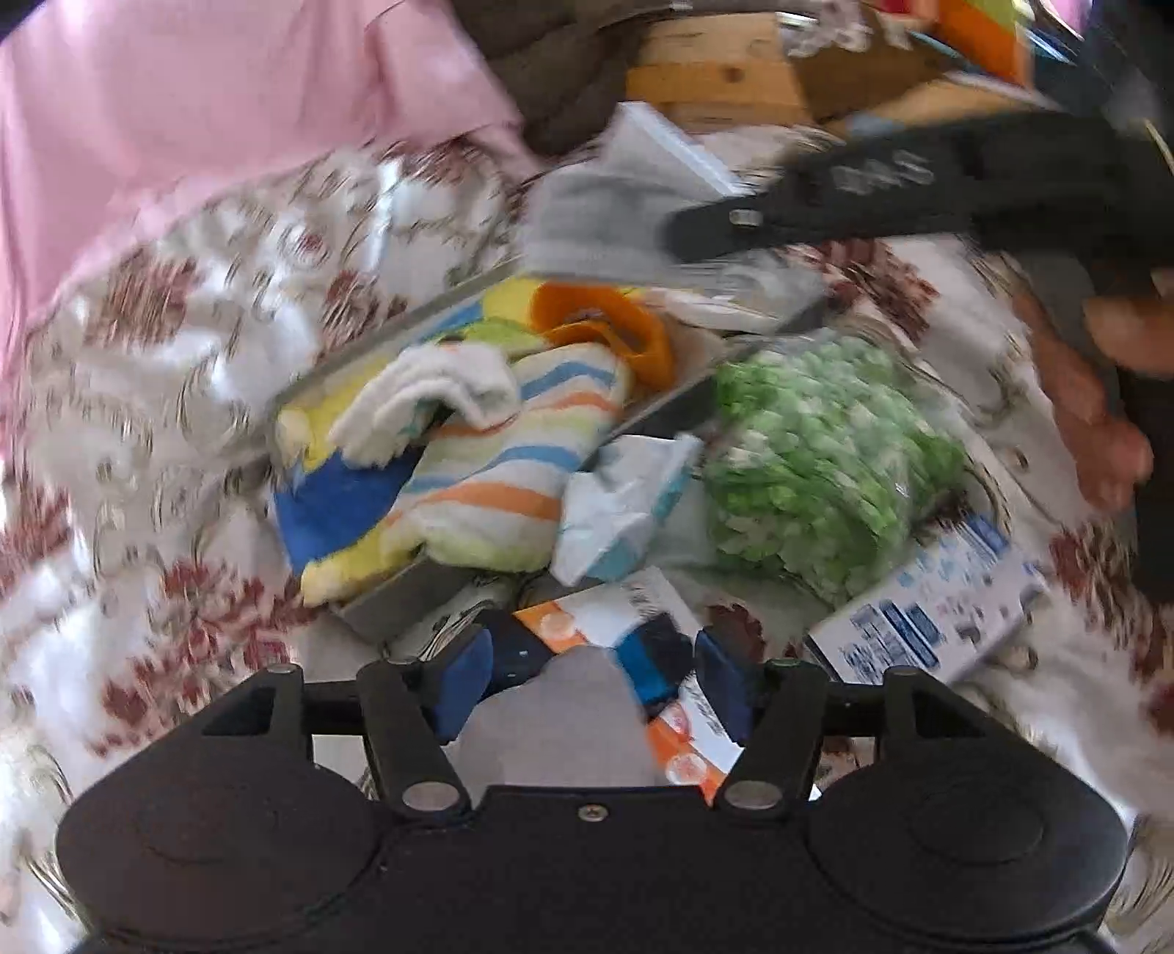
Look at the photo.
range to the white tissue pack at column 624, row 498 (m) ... 0.210
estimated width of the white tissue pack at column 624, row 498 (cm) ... 4.1
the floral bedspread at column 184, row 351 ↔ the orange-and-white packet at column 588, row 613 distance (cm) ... 44.8
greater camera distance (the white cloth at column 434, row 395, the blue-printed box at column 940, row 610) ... white cloth
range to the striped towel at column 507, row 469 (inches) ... 9.3
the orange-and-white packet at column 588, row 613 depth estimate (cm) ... 20.9
